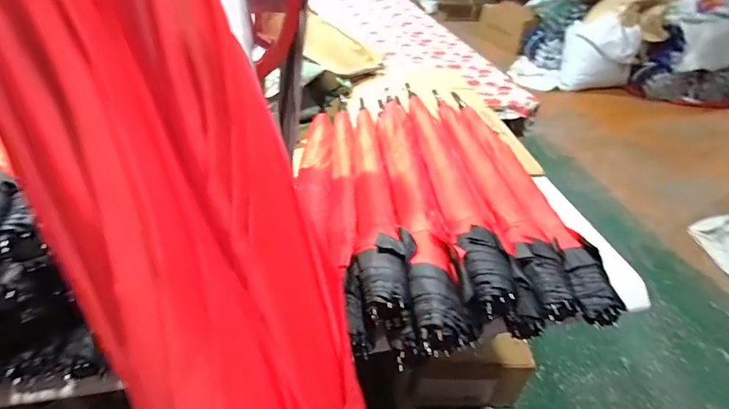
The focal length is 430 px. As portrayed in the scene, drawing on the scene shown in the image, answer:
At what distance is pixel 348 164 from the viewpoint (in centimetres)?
74.8

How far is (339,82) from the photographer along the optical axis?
3.422ft

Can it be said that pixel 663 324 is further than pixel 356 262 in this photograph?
Yes

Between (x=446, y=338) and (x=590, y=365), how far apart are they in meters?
1.123

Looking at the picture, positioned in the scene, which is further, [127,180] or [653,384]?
[653,384]

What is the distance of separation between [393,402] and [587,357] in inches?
26.42

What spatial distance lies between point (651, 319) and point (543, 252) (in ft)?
3.948

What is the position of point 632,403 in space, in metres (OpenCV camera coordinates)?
(0.787, 0.584, 1.261)

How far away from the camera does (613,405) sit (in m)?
1.245

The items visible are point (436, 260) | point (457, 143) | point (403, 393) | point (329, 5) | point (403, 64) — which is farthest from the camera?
point (329, 5)

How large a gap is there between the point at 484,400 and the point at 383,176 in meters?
0.762

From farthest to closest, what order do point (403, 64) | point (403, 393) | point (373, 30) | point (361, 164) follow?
point (373, 30)
point (403, 64)
point (403, 393)
point (361, 164)

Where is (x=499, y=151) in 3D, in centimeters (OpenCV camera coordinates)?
(25.7, -10.1, 81.6)

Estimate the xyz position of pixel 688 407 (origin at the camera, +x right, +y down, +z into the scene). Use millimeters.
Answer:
(936, 586, 1241)

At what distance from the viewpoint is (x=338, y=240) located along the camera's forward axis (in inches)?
23.69

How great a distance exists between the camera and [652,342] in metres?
1.400

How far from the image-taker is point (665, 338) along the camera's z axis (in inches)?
55.56

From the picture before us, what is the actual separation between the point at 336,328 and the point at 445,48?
1371 millimetres

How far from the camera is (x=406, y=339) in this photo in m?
0.487

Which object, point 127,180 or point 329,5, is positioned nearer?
point 127,180

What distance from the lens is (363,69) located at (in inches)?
45.04

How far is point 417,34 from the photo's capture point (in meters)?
1.520

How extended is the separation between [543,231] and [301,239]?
0.531 m
